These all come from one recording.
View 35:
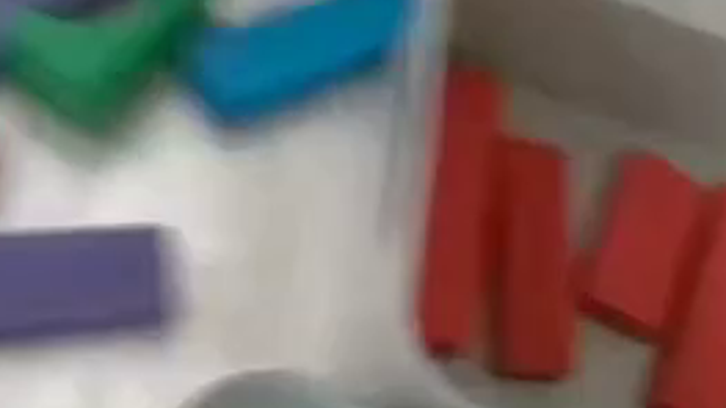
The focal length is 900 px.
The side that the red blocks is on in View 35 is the right.
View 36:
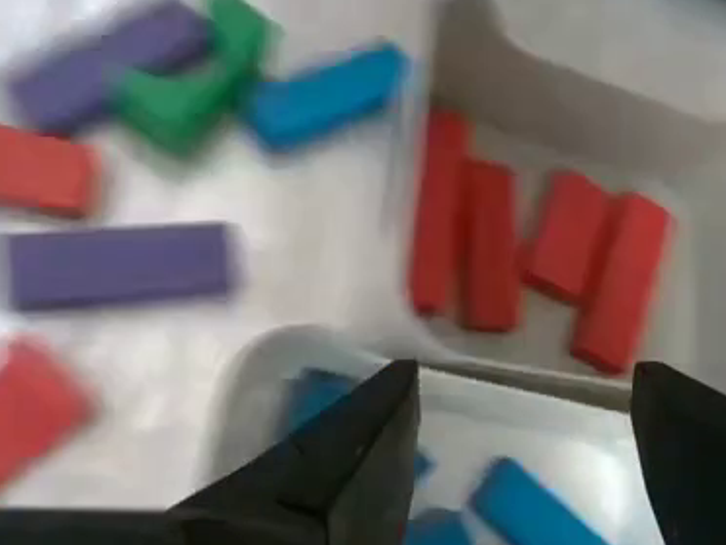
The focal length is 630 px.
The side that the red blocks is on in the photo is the right.
